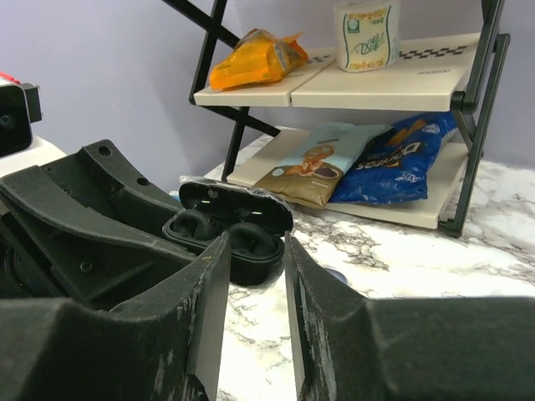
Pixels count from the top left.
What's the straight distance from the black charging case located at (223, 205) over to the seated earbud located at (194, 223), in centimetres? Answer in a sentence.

As the crow flies, the black charging case located at (223, 205) to the seated earbud located at (194, 223) is 1.7cm.

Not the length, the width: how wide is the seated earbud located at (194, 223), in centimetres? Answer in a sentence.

Side to side, the width of the seated earbud located at (194, 223) is about 1.3cm.

